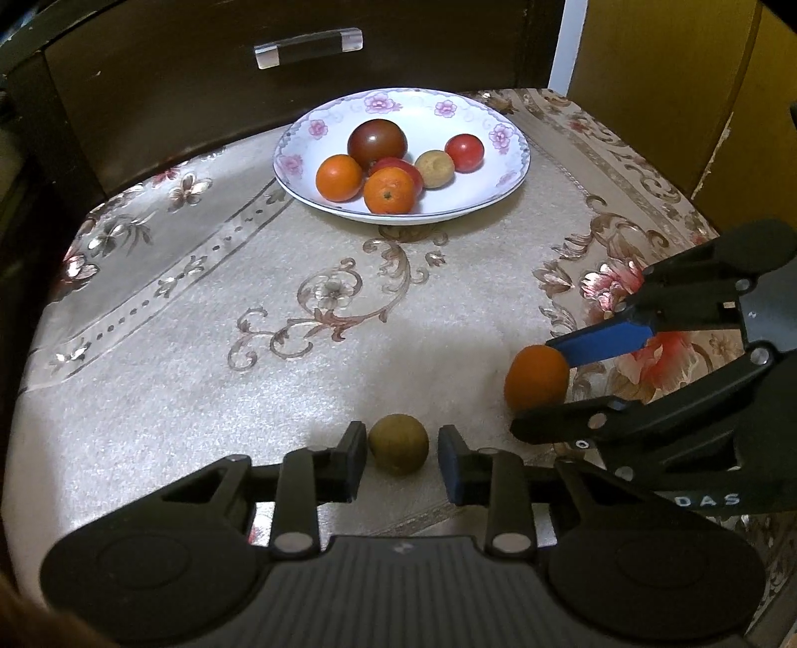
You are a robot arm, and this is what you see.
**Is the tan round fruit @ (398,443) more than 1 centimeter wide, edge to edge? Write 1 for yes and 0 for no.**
1

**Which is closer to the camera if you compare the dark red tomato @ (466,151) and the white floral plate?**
The dark red tomato sits closer.

